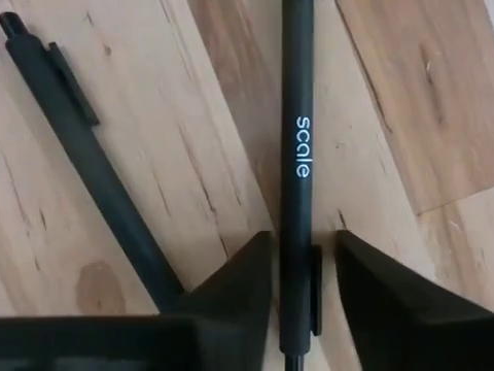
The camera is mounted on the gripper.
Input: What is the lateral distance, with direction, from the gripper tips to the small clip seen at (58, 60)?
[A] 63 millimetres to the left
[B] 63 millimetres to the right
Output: [A] 63 millimetres to the left
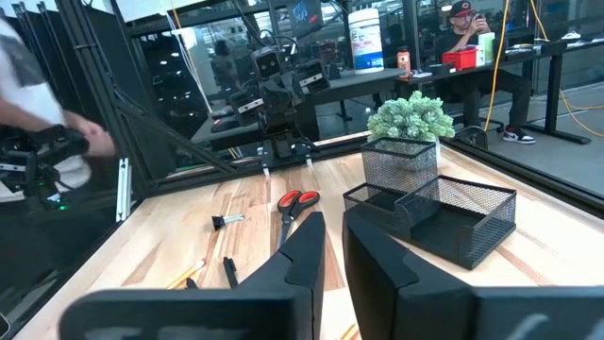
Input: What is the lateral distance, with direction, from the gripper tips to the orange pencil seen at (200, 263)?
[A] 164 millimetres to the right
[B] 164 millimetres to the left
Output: [B] 164 millimetres to the left
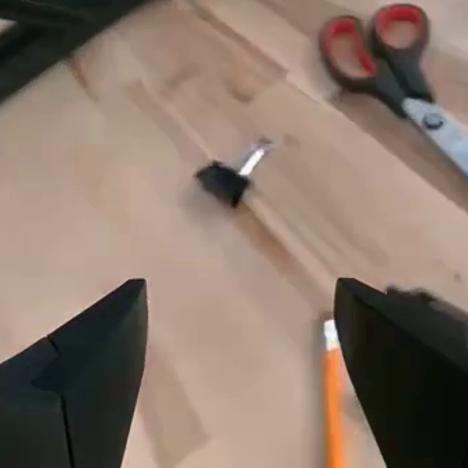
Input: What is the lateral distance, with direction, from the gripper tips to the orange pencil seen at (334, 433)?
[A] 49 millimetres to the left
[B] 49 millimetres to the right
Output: [B] 49 millimetres to the right
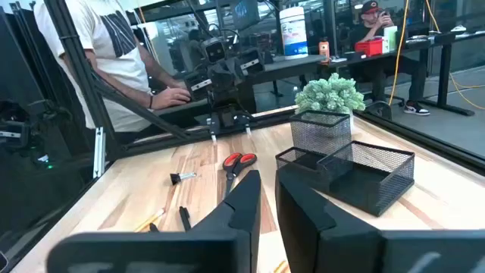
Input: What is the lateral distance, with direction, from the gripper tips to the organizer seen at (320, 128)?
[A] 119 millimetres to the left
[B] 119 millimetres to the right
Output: [B] 119 millimetres to the right
